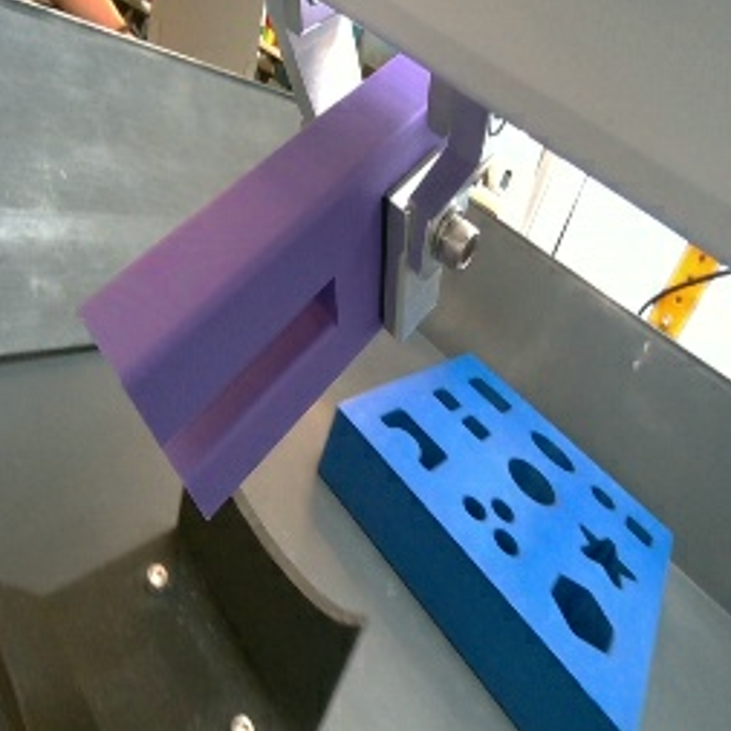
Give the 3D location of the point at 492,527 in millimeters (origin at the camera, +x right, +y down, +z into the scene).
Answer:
(87, 83, 310)

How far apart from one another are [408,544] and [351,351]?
18.5cm

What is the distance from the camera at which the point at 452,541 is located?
0.287 meters

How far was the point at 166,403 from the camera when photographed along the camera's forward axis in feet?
0.329

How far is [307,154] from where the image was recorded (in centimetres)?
12.5

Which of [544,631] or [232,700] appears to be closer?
[232,700]

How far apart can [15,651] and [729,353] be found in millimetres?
2142

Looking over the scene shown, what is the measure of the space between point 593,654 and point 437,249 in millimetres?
232

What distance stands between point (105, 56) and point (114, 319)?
0.390 metres

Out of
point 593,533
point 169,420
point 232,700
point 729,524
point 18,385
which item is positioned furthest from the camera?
point 729,524

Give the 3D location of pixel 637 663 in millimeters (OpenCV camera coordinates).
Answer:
(165, 136, 275)

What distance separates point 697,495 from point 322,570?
1.354 ft

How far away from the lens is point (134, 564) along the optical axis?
0.236 meters

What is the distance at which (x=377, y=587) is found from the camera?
302 mm

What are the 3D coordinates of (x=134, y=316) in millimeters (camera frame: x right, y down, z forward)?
(-50, -8, 96)

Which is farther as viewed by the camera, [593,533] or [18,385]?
[593,533]

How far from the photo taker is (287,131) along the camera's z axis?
54.7 cm

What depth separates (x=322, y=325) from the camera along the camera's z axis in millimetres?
141

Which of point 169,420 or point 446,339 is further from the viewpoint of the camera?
point 446,339

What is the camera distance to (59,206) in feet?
1.108

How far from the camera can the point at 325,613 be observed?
0.195 m

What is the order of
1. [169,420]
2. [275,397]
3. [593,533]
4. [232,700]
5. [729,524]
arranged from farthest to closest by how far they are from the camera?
[729,524] → [593,533] → [232,700] → [275,397] → [169,420]

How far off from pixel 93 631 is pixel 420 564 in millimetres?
191
